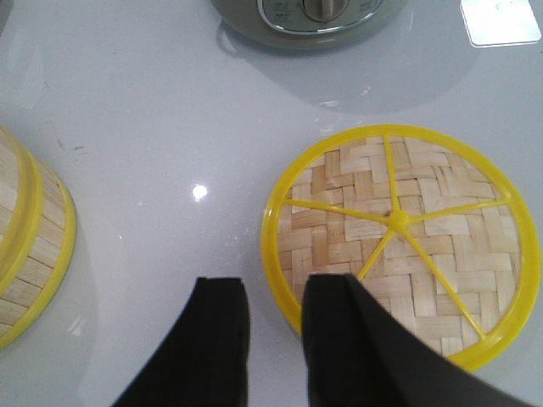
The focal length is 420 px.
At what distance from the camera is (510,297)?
312 millimetres

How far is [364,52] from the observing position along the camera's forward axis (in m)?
0.467

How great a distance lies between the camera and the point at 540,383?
11.92 inches

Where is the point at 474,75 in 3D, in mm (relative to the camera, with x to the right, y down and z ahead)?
(213, -123, 436)

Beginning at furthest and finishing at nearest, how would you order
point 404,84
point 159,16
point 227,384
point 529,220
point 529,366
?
point 159,16, point 404,84, point 529,220, point 529,366, point 227,384

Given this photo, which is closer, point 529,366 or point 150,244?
point 529,366

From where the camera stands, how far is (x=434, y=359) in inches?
2.86

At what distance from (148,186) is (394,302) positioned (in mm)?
252

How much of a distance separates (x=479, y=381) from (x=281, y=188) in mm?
310

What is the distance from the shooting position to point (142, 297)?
363 millimetres

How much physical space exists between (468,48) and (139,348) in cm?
44.1

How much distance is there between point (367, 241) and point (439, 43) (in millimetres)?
266

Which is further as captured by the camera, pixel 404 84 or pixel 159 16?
pixel 159 16

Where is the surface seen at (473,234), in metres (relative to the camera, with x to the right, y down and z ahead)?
(0.158, 0.032, 0.326)

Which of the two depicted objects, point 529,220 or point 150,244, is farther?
point 150,244

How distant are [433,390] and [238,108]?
0.407m

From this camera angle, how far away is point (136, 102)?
1.535ft

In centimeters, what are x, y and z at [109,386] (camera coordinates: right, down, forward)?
(-12.5, 15.2, 33.2)

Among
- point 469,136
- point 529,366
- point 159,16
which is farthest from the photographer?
point 159,16

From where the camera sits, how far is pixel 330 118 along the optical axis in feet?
1.412

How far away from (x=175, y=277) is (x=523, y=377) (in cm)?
28.1

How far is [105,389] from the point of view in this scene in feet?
1.086

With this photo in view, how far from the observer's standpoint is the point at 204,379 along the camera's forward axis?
2.77 inches
